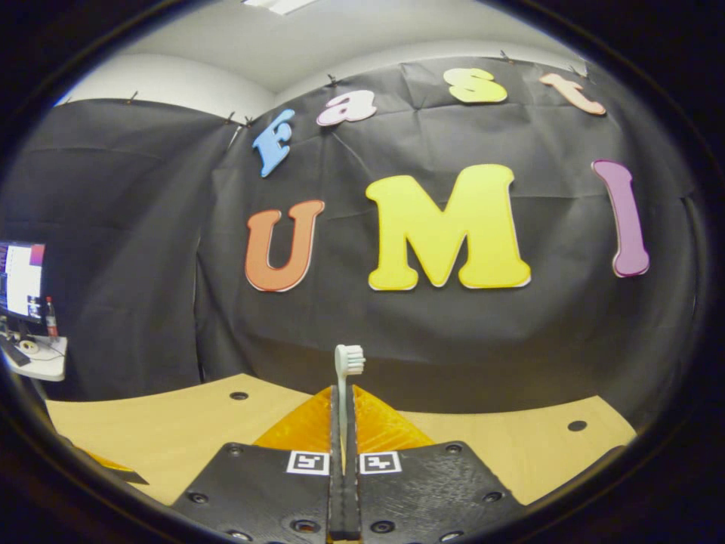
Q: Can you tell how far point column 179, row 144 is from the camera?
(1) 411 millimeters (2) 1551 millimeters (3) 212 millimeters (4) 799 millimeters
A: (4)
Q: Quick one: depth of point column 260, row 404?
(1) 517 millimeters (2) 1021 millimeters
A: (1)
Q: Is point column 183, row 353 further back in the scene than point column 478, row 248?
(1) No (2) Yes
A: (2)
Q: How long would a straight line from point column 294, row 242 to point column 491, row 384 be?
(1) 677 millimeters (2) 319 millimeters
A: (1)
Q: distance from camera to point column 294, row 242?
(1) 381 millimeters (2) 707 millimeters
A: (2)
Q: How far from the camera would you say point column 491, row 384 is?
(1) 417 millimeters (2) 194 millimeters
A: (1)
